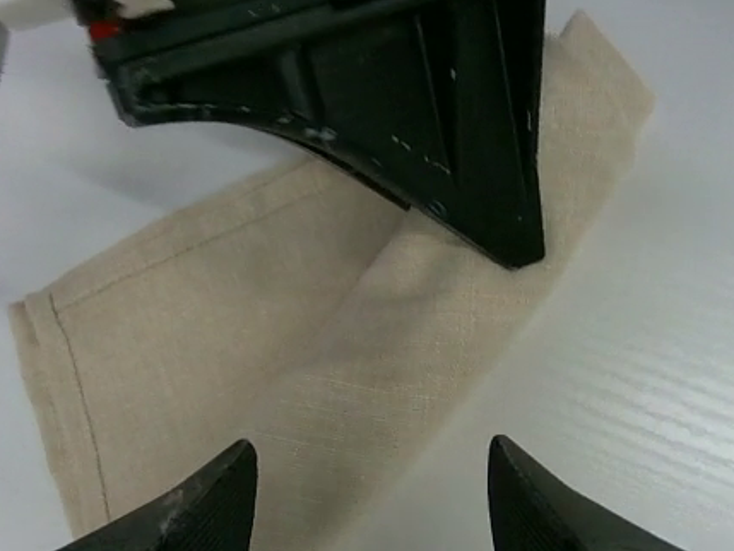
| the tan napkin at 245,341 left or right of hand | left |
| fingertip approach offset of the tan napkin at 245,341 | 79 mm |
